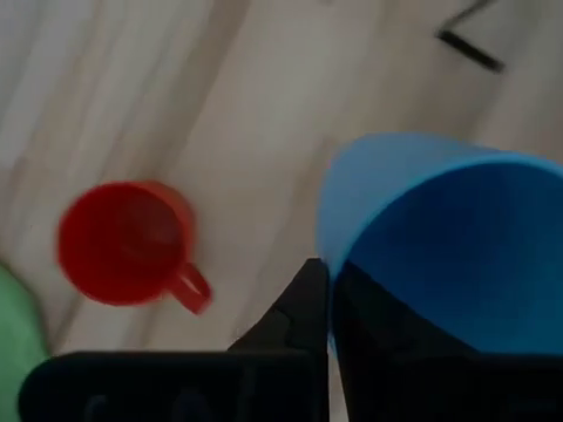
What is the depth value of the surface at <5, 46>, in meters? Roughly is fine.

That's 0.31 meters.

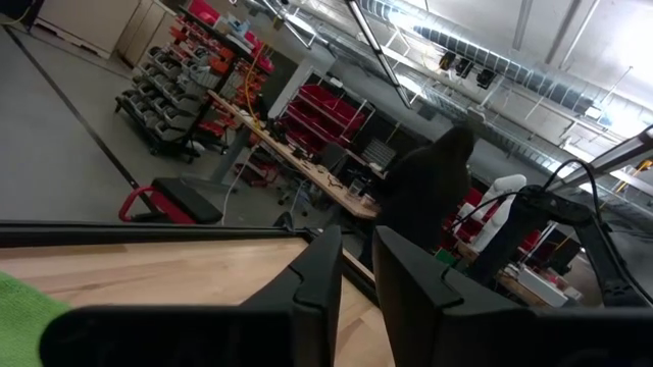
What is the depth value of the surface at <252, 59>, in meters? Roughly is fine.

That's 3.20 meters.

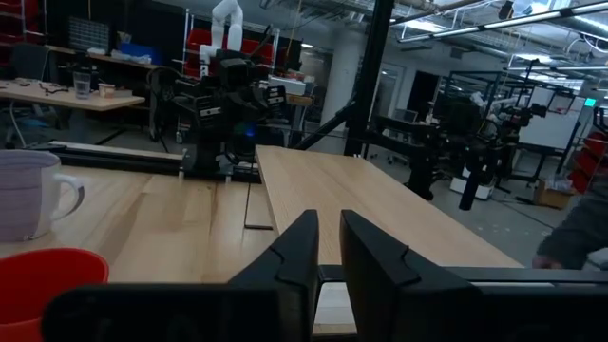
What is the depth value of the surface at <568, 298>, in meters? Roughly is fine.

That's 0.03 meters.

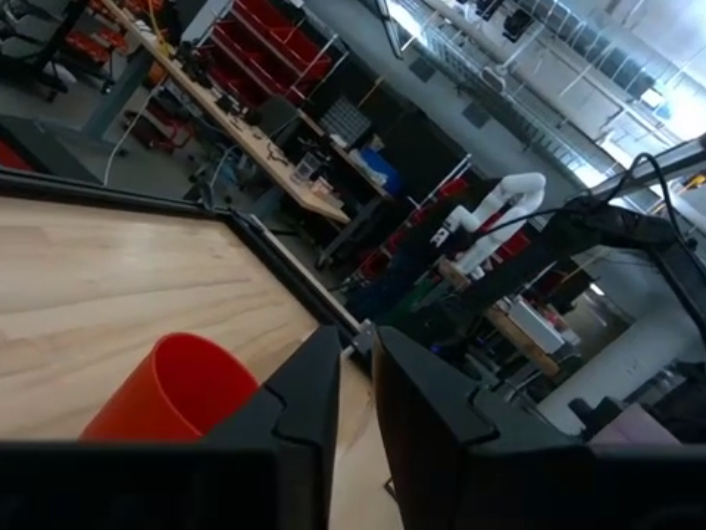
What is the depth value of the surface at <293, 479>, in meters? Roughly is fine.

That's 0.04 meters.

